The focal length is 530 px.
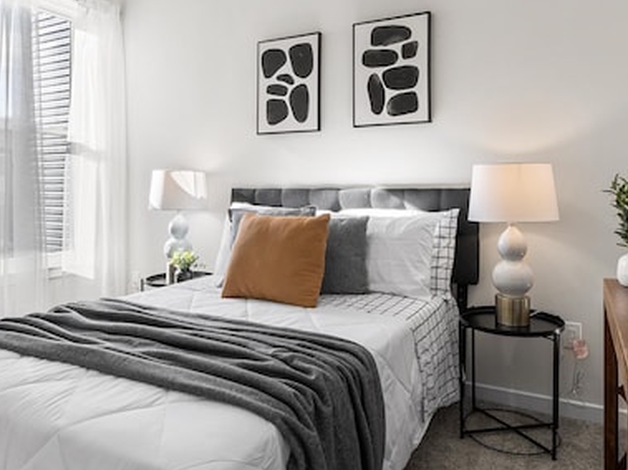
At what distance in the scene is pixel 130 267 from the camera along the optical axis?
168 inches

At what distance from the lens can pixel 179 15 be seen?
3870mm

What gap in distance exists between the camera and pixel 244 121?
3628 mm

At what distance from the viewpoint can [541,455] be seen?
7.63 ft

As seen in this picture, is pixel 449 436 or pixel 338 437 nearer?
pixel 338 437

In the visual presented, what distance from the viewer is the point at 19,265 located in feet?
11.7

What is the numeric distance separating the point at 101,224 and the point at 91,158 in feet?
1.65

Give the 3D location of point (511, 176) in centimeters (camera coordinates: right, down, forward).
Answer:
(89, -27, 238)

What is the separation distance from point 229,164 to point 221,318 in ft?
6.07

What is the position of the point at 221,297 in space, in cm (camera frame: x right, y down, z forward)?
(-43, 28, 252)

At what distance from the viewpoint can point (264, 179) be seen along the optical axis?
3564 millimetres

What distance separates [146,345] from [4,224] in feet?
7.52

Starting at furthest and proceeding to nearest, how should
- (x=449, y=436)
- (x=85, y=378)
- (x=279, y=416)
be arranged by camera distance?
(x=449, y=436) → (x=85, y=378) → (x=279, y=416)

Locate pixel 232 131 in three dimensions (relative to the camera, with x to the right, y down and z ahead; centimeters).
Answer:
(-56, -72, 368)

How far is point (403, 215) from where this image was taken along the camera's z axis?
273cm

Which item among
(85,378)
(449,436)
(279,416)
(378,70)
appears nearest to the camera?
(279,416)

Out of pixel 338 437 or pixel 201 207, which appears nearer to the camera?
pixel 338 437

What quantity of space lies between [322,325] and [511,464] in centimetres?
102

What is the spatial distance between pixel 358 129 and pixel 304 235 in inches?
39.8

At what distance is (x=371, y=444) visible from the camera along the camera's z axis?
1.62 metres

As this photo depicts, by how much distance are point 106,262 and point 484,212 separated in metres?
2.87

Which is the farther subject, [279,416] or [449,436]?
[449,436]

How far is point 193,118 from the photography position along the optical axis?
152 inches
